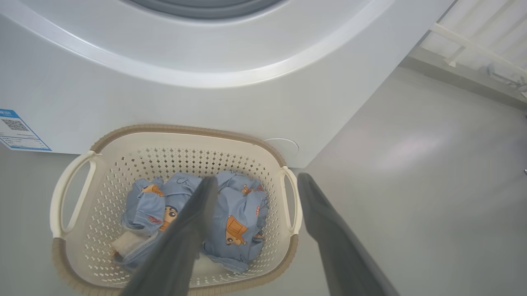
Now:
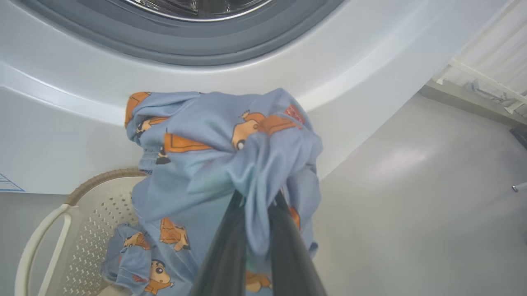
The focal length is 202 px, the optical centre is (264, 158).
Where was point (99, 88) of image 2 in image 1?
[121, 41]
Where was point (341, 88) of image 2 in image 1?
[341, 40]
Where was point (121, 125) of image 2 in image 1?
[140, 78]
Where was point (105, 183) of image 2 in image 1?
[125, 137]
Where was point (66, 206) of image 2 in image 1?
[92, 152]
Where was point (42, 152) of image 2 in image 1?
[69, 106]
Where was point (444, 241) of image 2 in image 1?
[450, 217]
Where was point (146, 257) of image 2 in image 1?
[161, 202]
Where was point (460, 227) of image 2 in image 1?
[467, 206]
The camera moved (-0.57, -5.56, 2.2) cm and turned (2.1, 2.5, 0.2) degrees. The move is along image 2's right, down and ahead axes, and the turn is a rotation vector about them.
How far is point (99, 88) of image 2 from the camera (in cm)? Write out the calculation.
Same point in image 1: (121, 41)
Lens distortion: too large to triangulate
Estimated depth: about 20.7 cm
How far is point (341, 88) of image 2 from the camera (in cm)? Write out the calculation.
Same point in image 1: (341, 40)
Lens distortion: small
Without the rotation = (341, 40) rotated by (-2.1, -2.5, -0.2) degrees = (329, 51)
Disparity in y = 51 - 88 = -37 px
Pixels from centre = 51 - 158 = -107 px
Depth = (focal length * move down - pixels from centre * move ahead) / disparity = (202 * (-5.56) - (-107) * 2.2) / (-37) = (-1123.12 - (-235.4)) / (-37) = -887.72 / (-37) = 24.0 cm
